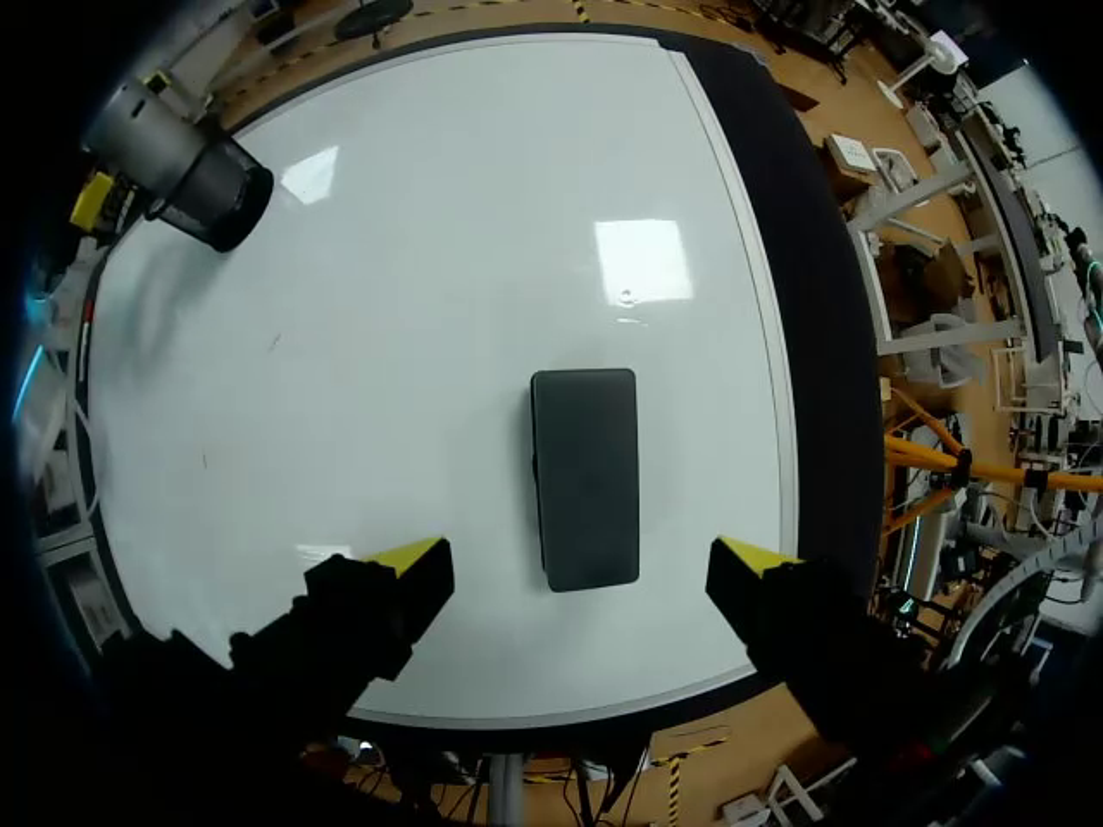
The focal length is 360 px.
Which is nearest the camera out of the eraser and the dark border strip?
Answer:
the eraser
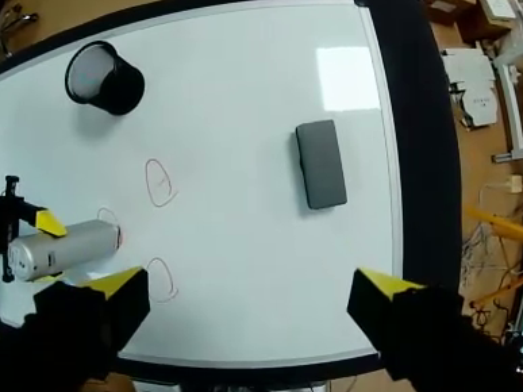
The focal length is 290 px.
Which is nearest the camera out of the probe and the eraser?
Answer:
the probe
